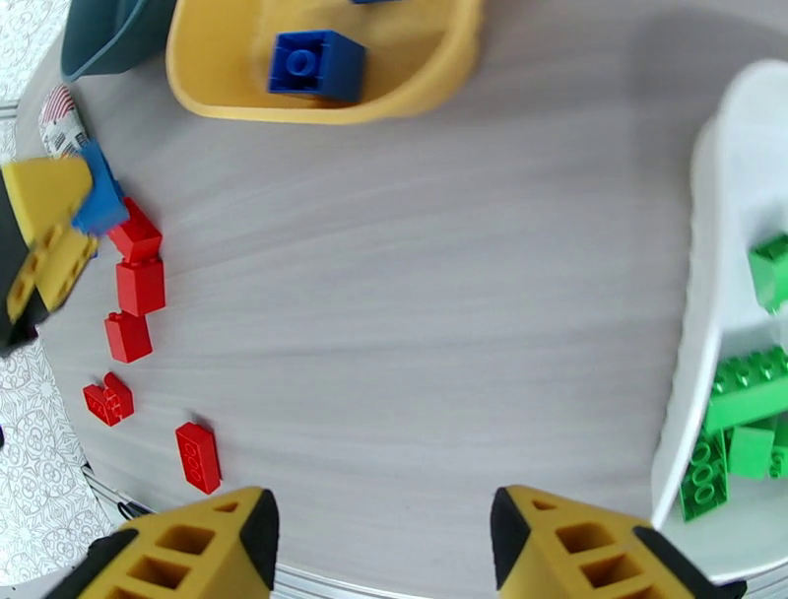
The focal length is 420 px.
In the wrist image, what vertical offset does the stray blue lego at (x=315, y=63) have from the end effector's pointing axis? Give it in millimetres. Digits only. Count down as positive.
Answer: -107
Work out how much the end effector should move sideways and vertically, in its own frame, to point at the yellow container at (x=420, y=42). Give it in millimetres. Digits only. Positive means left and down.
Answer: [-12, -120]
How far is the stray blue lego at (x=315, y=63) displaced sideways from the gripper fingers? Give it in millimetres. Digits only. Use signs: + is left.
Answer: 37
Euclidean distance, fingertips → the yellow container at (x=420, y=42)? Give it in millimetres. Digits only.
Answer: 201
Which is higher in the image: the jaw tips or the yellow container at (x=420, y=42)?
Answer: the yellow container at (x=420, y=42)
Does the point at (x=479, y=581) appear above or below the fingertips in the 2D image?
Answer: below
